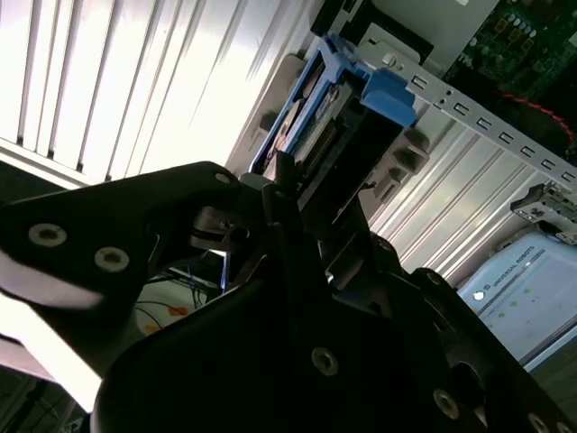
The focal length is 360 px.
If you stretched a string from the spot at pixel <351, 268> straight to the disk at <329, 117>, how long would it be in centimetres?
Answer:
6.0cm
Answer this for the image: the disk at <329, 117> closer to the camera than the spot at pixel <253, 136>?
Answer:
yes
Report the depth value at the spot at pixel <315, 346>. [centimetres]
Answer:
6.9cm
How far is the spot at pixel <351, 268> from where the picture was taken in centimetres?
Answer:
12.3cm
Depth estimate for the spot at pixel <167, 33>, please. [centimetres]
Answer:
39.3cm
How far back from the lens is the spot at pixel <339, 22> in centimetres?
Answer:
23.2cm
Depth of the spot at pixel <91, 216> from the viewer in centimetres?
Answer:
7.5cm
